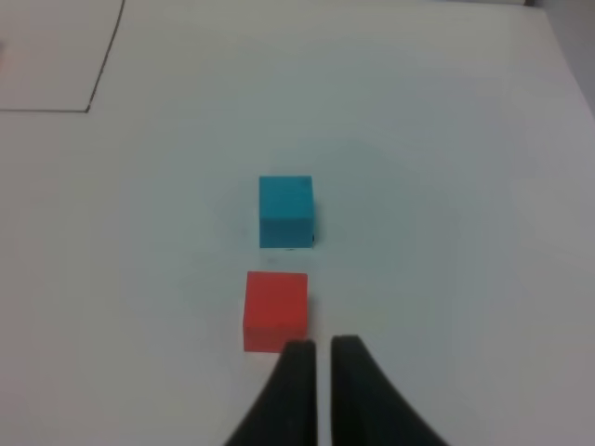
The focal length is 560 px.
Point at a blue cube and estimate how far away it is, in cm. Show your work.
Position in the image: (286, 211)
Edges: (286, 177), (286, 248)
Span in the image = 248 − 177 = 71 px
True span ≈ 5.6 cm
Depth = focal length × true span ÷ span in the image = 560 × 5.6 ÷ 71 = 44.2 cm
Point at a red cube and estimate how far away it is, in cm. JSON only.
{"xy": [276, 309], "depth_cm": 36.2}
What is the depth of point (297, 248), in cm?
44.4
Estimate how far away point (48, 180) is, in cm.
47.3
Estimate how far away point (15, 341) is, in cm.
38.0
